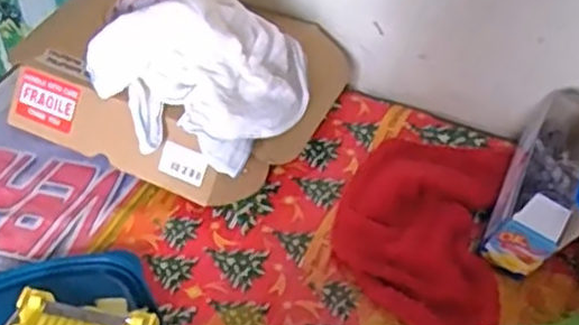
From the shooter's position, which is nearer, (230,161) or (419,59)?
(230,161)

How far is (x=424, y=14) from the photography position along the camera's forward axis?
788 millimetres

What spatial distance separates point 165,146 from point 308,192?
6.05 inches

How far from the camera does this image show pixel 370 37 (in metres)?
0.835

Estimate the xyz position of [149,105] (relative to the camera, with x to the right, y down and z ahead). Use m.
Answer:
(-0.141, -0.057, 0.747)

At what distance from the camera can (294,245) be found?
2.381 feet

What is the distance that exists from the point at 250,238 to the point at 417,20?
28.6cm

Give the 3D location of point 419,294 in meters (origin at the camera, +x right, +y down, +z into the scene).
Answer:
(0.112, 0.115, 0.672)

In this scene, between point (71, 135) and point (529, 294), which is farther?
point (71, 135)

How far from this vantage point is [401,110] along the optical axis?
86.1 centimetres

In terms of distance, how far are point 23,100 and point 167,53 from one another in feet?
0.648

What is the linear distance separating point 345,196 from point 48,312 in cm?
30.5

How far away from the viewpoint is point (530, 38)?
757 millimetres

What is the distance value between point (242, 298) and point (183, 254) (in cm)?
7.7

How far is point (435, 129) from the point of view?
83.4 centimetres

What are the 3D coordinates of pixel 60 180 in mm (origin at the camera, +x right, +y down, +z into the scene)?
(-248, 20, 791)

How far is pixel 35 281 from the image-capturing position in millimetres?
681

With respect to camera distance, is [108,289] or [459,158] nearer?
[108,289]

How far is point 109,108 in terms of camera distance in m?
0.769

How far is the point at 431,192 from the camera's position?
0.723m

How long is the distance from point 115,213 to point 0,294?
14.2 centimetres
